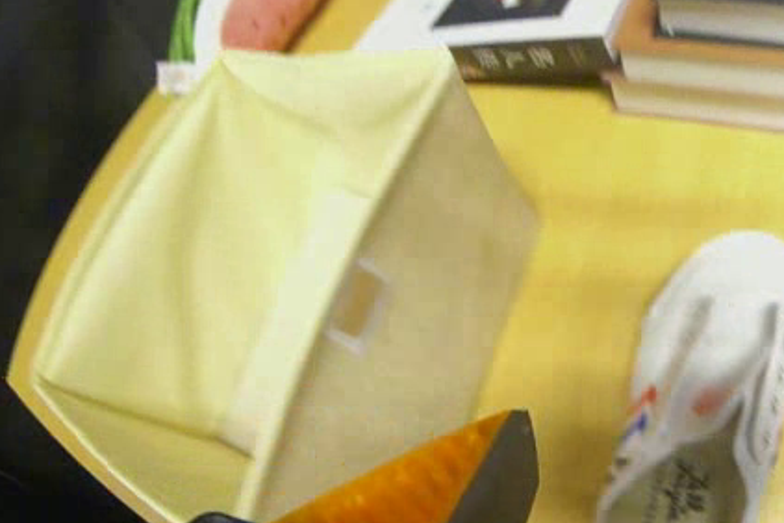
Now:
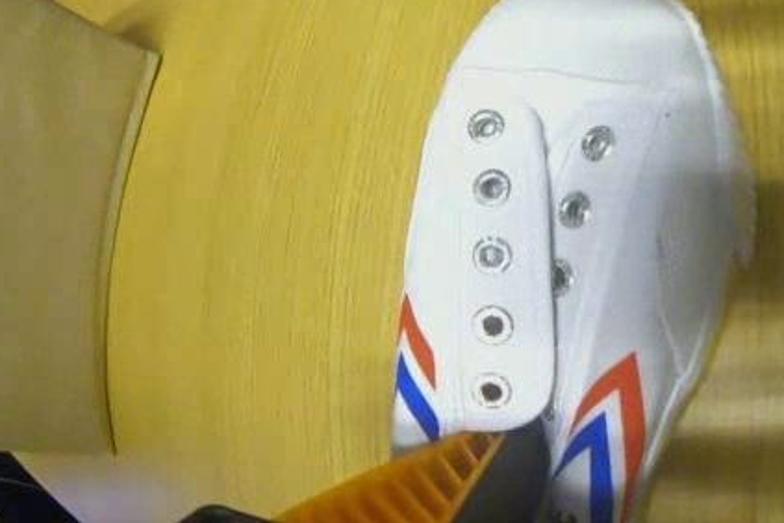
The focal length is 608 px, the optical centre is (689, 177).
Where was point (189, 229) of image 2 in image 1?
[589, 378]
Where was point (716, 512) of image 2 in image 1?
out of view
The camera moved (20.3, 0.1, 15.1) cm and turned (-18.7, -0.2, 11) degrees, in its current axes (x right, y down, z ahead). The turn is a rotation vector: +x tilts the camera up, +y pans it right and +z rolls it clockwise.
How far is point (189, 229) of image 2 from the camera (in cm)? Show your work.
Match in image 1: (589, 378)
Lens distortion: too large to triangulate
Estimated depth ~ 22.4 cm
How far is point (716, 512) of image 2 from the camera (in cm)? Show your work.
Match in image 1: out of view, so can't triangulate
Estimated depth ~ 16.2 cm
